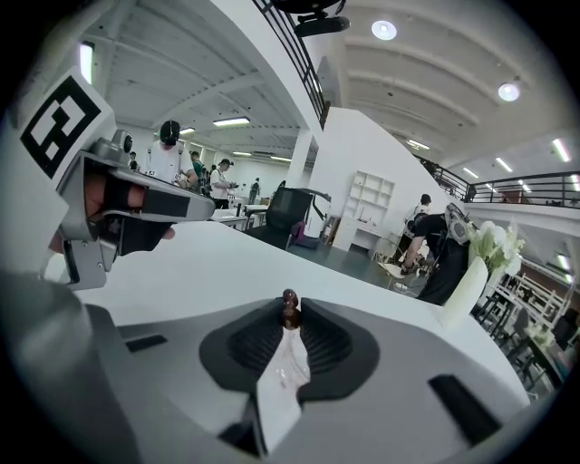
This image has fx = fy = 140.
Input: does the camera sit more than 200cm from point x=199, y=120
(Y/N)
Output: Y.
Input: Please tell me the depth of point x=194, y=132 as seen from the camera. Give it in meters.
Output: 4.272m.
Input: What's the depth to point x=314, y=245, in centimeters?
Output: 285.7cm.
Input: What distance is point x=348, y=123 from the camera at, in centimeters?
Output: 315.4cm.
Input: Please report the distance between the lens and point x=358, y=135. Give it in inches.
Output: 122.8in.
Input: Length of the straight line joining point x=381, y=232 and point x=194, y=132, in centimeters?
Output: 774.3cm.
